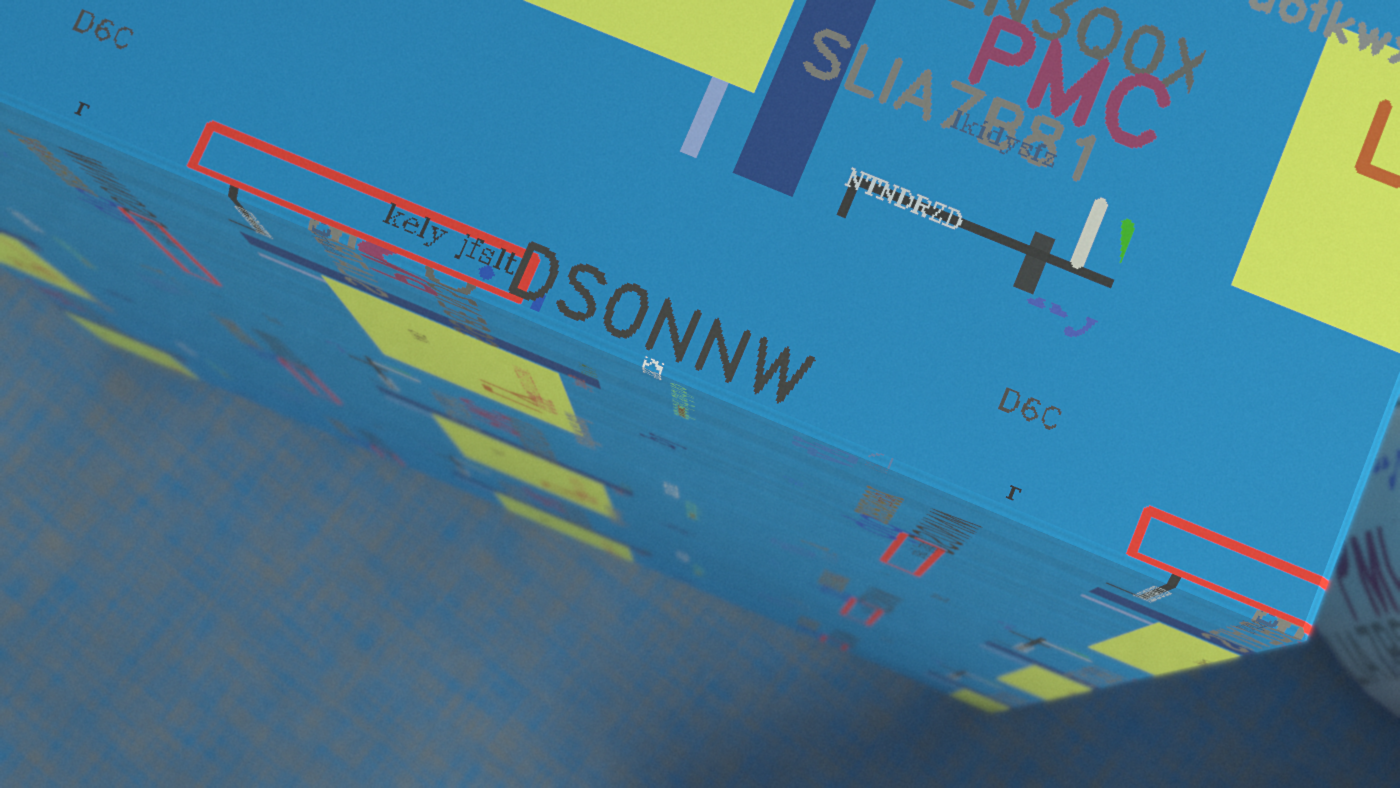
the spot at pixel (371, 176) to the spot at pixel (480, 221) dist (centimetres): 1.0
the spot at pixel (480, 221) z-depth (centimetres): 18.5
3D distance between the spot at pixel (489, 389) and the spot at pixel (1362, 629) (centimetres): 17.8
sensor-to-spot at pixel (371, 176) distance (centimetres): 18.6
